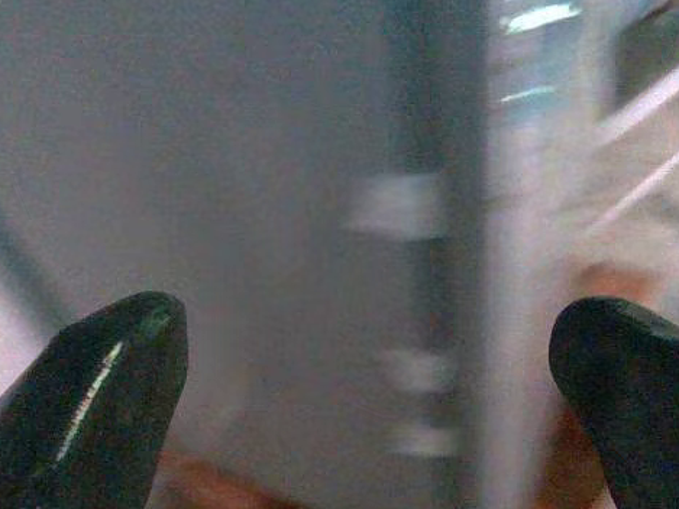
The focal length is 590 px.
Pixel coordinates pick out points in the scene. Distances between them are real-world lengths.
From the spot at (420, 425), how far is the spot at (174, 396)? -> approx. 33.3 cm
Depth reading at the spot at (420, 425)? -> approx. 40.3 cm
The spot at (485, 295) is how far from the camera? -> approx. 30.7 cm
Which one is deeper in the image, the spot at (426, 210) or the spot at (174, 396)? -> the spot at (426, 210)
distance camera the spot at (423, 275) -> approx. 30.2 cm
depth of the spot at (576, 315) -> approx. 9.3 cm
how far between the spot at (423, 275) and the spot at (576, 315) -> approx. 20.9 cm
Tell me how far into the scene the spot at (568, 356) sits, measured from the camera. -> approx. 9.5 cm
